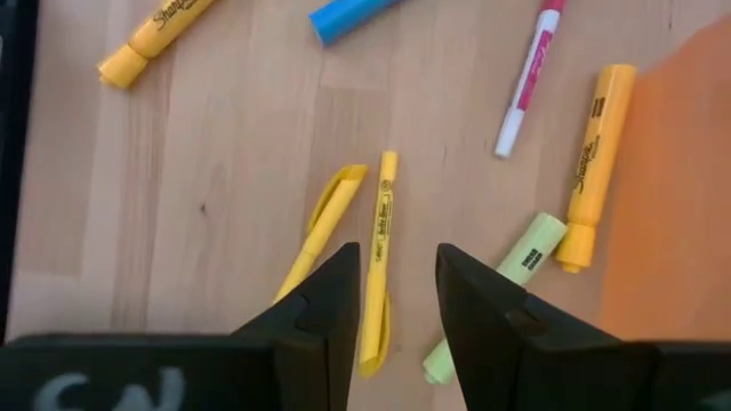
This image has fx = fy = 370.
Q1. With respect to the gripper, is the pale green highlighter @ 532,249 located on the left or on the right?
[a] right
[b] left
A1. [a] right

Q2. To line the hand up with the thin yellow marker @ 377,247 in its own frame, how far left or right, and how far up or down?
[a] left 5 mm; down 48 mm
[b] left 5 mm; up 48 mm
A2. [a] left 5 mm; down 48 mm

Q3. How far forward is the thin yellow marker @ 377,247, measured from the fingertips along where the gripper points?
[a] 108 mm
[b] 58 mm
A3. [a] 108 mm

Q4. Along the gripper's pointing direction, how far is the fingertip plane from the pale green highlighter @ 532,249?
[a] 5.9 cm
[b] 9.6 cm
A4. [b] 9.6 cm

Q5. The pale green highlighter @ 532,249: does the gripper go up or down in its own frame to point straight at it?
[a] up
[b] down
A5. [b] down

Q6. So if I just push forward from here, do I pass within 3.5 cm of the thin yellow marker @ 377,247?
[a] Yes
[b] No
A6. [b] No

